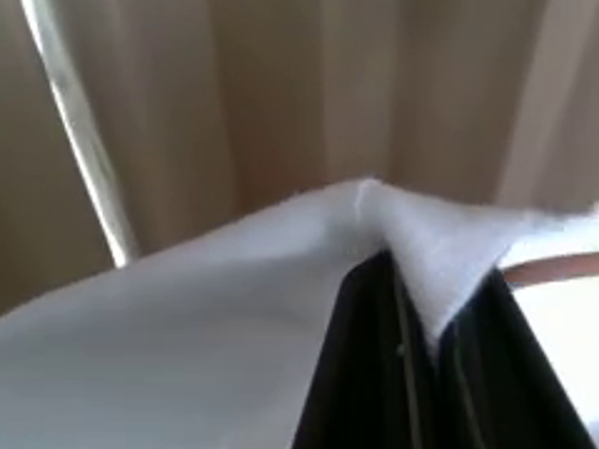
Q1. From where this photo was taken, how far away is the point at (38, 138)? Use centimetres. Reply in plain English.
A1. It's 68.9 centimetres away.

Q2. I'd like the distance from the camera to the point at (235, 36). Use centimetres. Reply in plain English.
A2. I'd say 67.4 centimetres.

Q3. Would the point at (477, 28) be more than 40 centimetres from the camera in this shot? Return a boolean.
A3. True

Q4. dist the point at (36, 213) to the point at (31, 125)? Use centimetres. Reply in plain English.
A4. About 10.3 centimetres apart.

Q5. How far does the camera sit from the point at (430, 88)? Use centimetres. Reply in plain English.
A5. 76.2 centimetres.

